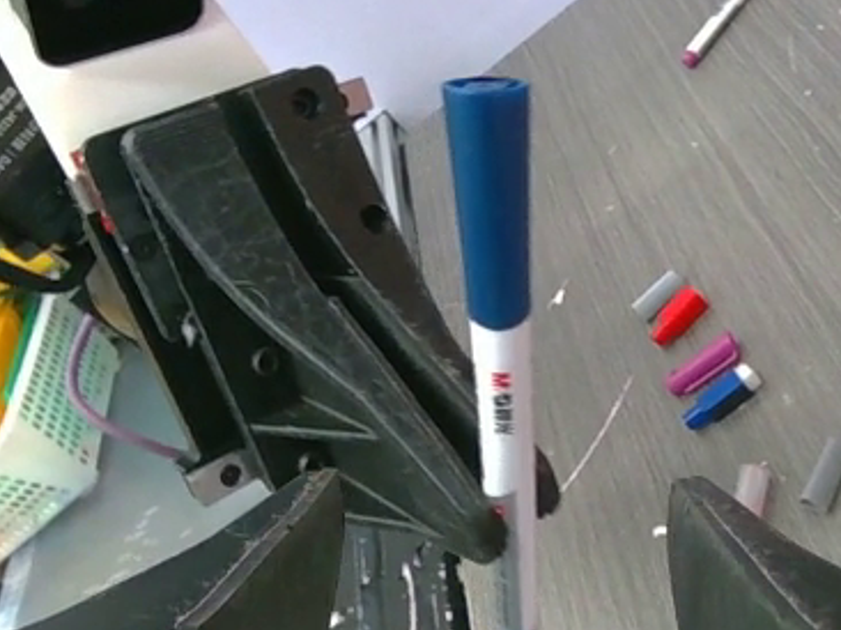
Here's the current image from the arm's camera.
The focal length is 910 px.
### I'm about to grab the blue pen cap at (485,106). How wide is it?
1.1 cm

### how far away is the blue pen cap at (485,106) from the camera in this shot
12.2 cm

